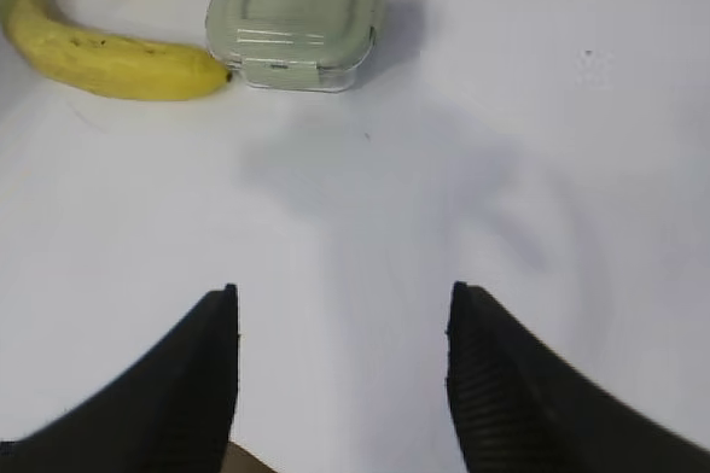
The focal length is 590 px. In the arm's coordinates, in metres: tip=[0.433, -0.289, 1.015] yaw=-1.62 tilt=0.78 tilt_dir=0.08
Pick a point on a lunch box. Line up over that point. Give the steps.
Lunch box: pixel (302, 3)
Spot straight below the gripper: (380, 380)
Error right in the picture ≈ -0.038 m
Error up in the picture ≈ 0.212 m
Picture right, in the arm's axes = (cos(yaw), sin(yaw)) = (cos(-1.62), sin(-1.62)) = (-0.049, -0.999)
Picture up, in the arm's axes = (-sin(yaw), cos(yaw)) = (0.999, -0.049)
Move = error right * picture right + error up * picture up = -0.038 * (-0.049, -0.999) + 0.212 * (0.999, -0.049) = (0.214, 0.028) m
Goal = tip + move = (0.433, -0.289) + (0.214, 0.028) = (0.647, -0.261) m
Distance to move = sqrt(0.214^2 + 0.028^2) = 0.216 m
Lined up before moving (within 0.02 m)? 0.216 >= 0.02, so no
